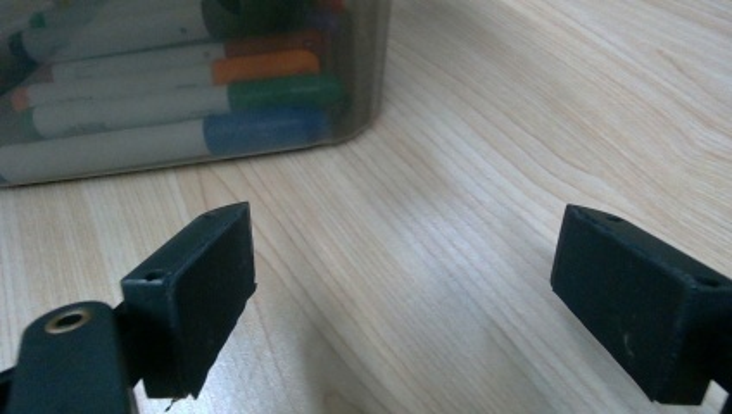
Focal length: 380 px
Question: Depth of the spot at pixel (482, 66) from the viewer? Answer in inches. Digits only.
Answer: 7.5

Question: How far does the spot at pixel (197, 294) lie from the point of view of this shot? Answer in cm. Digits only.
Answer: 7.0

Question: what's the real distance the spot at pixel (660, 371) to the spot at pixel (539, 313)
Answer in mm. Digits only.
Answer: 56

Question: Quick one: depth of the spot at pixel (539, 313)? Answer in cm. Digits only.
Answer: 12.1

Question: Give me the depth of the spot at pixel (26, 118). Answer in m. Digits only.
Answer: 0.160

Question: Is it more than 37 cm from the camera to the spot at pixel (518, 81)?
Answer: No

